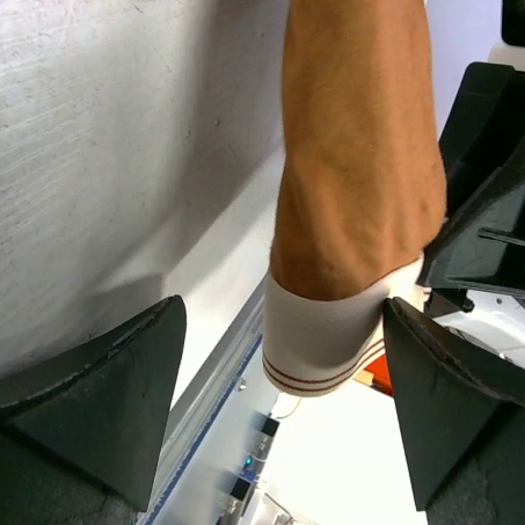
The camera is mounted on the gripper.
Q: What's the left-right separation from the fingertips to the brown fabric at [363, 195]? Measure in mm.
A: 22 to the right
Q: How far forward of the tool tip is the brown fabric at [363, 195], along the tool axis? Measure in mm. Just the number.
A: 11
